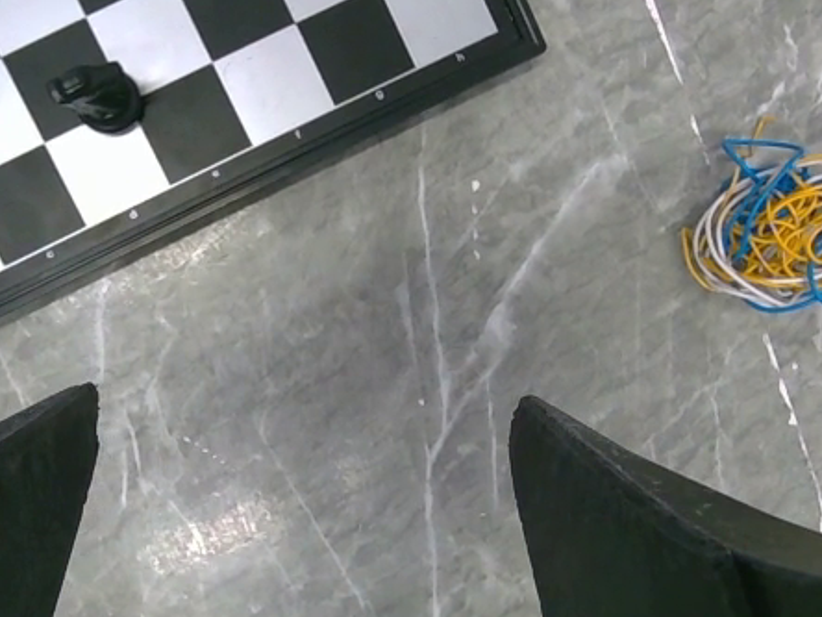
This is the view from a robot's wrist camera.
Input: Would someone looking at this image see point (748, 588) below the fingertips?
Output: yes
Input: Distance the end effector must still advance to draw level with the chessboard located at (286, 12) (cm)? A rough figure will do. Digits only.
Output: 19
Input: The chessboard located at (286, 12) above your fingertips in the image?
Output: yes
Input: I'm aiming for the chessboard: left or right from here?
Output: left
